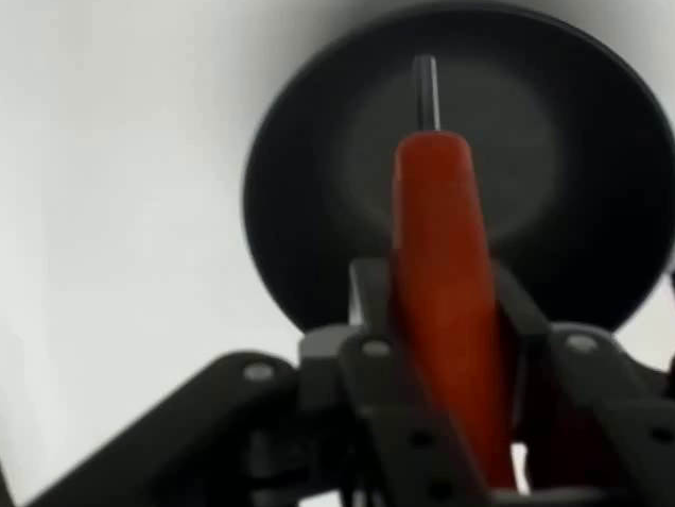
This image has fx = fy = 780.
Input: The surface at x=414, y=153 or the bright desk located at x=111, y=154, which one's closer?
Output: That would be the surface at x=414, y=153.
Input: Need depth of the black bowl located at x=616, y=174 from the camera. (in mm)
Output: I'd estimate 328 millimetres.
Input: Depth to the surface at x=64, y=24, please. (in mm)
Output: Somewhere near 379 millimetres.
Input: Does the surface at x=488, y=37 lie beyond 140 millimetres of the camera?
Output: Yep.
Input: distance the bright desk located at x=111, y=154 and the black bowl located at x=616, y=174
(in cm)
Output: It comes to 24.6 centimetres.
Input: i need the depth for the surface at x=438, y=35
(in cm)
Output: Close to 33.0 centimetres.
